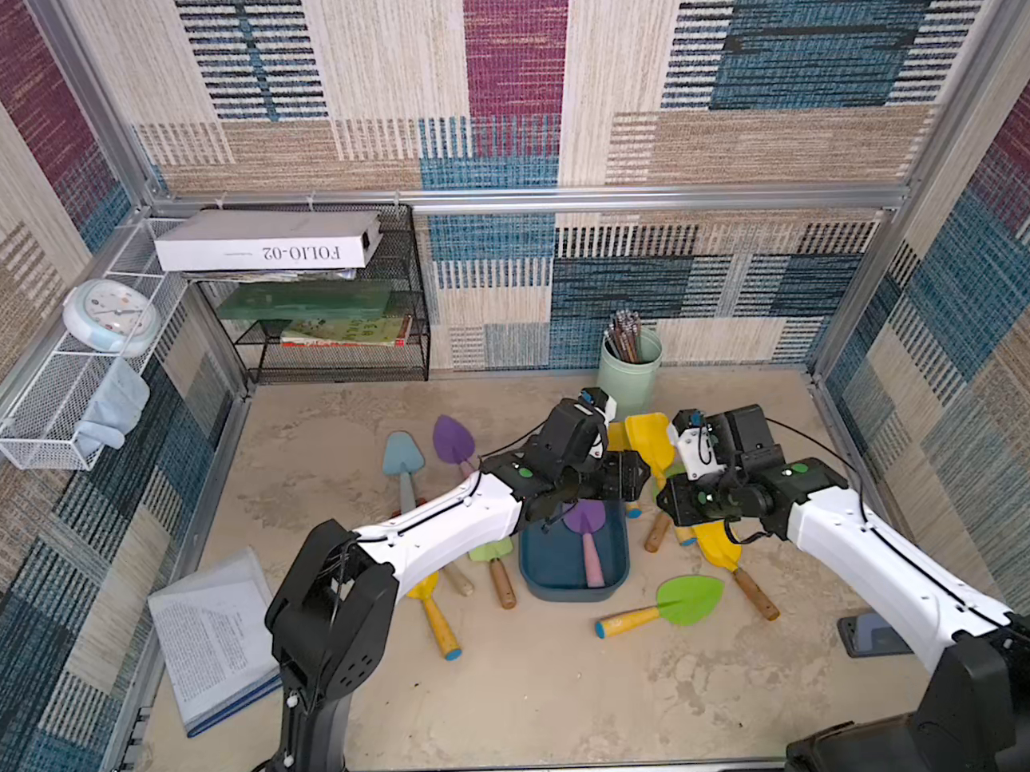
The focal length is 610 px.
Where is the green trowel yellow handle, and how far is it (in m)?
(682, 599), 0.930 m
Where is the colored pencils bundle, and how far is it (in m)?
(624, 332), 1.052 m
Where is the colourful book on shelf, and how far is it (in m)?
(393, 333), 1.023 m
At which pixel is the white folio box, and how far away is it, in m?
(236, 239), 0.813 m
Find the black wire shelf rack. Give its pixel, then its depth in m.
(369, 322), 1.044 m
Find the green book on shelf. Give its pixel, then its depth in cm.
(245, 299), 103.0 cm
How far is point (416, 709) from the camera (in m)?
0.836
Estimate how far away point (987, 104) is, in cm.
82.9
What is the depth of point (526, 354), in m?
1.243
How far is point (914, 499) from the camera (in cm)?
99.8
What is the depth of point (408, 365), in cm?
109.8
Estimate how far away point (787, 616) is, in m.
0.910
